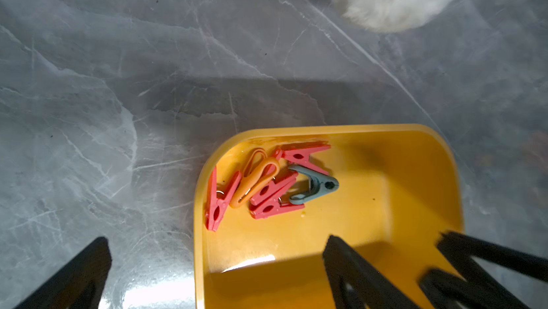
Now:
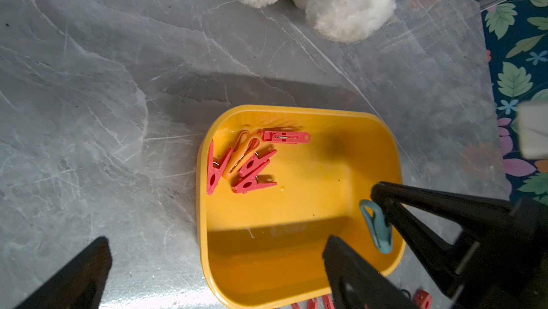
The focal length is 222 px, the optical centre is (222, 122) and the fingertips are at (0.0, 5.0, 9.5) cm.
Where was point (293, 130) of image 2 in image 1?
[316, 144]
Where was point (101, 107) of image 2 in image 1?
[80, 134]
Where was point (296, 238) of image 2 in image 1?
[321, 272]
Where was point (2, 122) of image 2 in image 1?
out of view
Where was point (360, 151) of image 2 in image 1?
[403, 164]
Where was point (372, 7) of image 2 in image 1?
out of view
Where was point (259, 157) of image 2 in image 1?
[276, 181]
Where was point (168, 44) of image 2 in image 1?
[157, 48]
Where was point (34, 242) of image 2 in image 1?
[14, 296]
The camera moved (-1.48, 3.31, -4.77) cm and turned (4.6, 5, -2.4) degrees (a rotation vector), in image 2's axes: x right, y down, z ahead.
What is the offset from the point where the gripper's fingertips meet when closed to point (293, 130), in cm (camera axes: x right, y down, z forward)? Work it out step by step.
In image 1: (316, 144)
Lens distortion: small
Corrected for the turn = (316, 144) rotated by (-4.6, -5, 2.4) degrees = (294, 165)
Shift in y = 165 - 130 = 35 px
Pixels from centre = 165 - 122 = 43 px
Depth = (focal length * move down - pixels from centre * move ahead) / shift = (222 * 3.31 - 43 * (-4.77)) / 35 = (734.82 - (-205.11)) / 35 = 939.93 / 35 = 26.9 cm
Right of the camera = (x - centre x) * depth / focal length = (293 - 222) * 26.9 / 222 = 8.6 cm
Down from the camera = (y - centre y) * depth / focal length = (130 - 122) * 26.9 / 222 = 1.0 cm
From the fingertips = (right, down, depth) - fingertips = (8.6, 1.0, 26.9) - (0.0, 5.0, 9.5) = (8.6, -4.0, 17.4) cm
Between the fingers? no
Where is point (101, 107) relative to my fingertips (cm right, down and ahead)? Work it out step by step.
In image 1: (80, 134)
Lens distortion: small
Corrected for the turn = (80, 134) rotated by (-4.6, -5, 2.4) degrees = (49, 147)
Shift in x = 49 - 101 = -52 px
Pixels from centre = 49 - 222 = -173 px
Depth = (focal length * move right - pixels from centre * move ahead) / shift = (222 * (-1.48) - (-173) * (-4.77)) / (-52) = (-328.56 - 825.21) / (-52) = -1153.77 / (-52) = 22.2 cm
Right of the camera = (x - centre x) * depth / focal length = (101 - 222) * 22.2 / 222 = -12.1 cm
Down from the camera = (y - centre y) * depth / focal length = (107 - 122) * 22.2 / 222 = -1.5 cm
From the fingertips = (right, down, depth) - fingertips = (-12.1, -1.5, 22.2) - (0.0, 5.0, 9.5) = (-12.1, -6.5, 12.7) cm
Between the fingers? no
